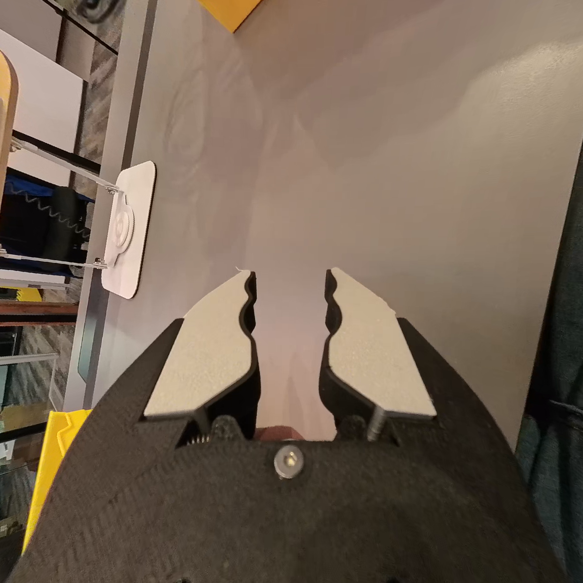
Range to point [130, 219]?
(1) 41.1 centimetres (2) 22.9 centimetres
1

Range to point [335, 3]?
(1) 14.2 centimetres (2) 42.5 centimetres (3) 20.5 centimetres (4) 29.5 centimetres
3

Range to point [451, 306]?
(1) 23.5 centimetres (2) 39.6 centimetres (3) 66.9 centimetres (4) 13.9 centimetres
4

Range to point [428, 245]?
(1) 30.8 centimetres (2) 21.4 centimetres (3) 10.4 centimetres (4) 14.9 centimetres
4

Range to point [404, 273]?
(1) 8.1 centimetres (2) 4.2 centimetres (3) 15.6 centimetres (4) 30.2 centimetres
3

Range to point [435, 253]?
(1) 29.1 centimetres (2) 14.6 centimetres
2

